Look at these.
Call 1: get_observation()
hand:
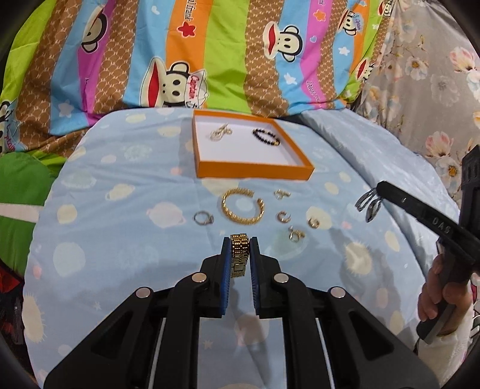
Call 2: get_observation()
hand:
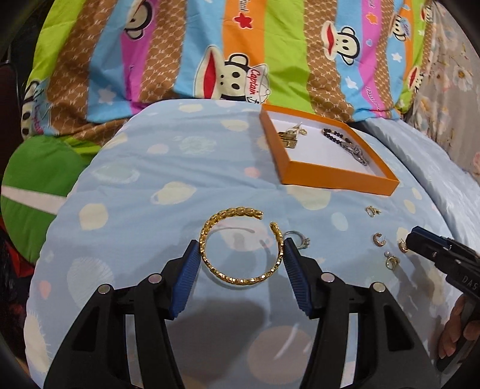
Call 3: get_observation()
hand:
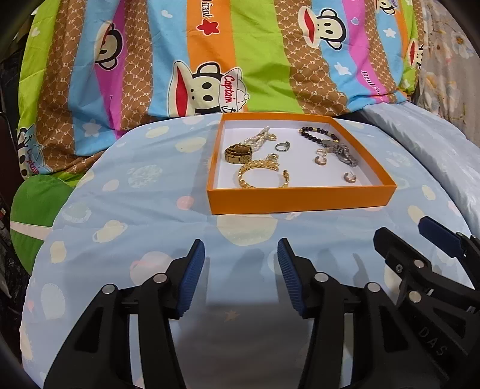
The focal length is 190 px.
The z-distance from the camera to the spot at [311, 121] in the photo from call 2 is 353mm.
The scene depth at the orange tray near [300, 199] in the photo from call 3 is 161mm.
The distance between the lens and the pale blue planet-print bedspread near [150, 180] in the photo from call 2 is 183mm.
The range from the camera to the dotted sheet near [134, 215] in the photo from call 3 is 177mm.
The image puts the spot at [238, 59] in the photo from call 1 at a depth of 508mm.
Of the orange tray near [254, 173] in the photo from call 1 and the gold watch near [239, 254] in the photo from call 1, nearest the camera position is the gold watch.
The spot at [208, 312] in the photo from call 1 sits 62mm from the camera.
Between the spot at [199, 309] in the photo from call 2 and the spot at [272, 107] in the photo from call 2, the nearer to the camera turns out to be the spot at [199, 309] in the photo from call 2.
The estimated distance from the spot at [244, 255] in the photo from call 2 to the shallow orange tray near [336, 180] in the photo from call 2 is 145mm.
